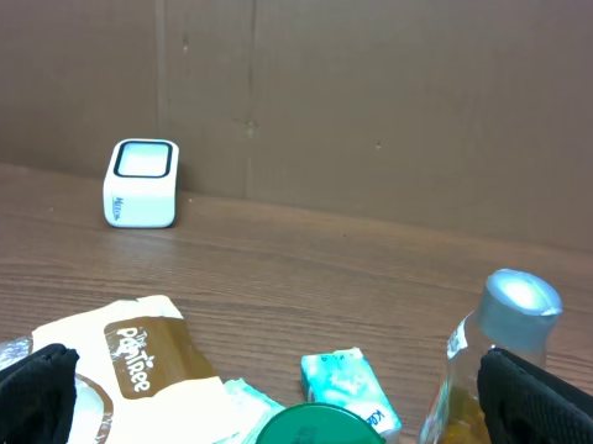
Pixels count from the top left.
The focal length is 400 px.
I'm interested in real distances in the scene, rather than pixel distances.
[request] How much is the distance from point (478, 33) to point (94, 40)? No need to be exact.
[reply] 21 inches
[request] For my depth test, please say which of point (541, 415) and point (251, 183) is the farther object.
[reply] Point (251, 183)
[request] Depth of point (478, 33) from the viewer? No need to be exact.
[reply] 20 inches
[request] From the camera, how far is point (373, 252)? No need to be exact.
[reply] 21 inches
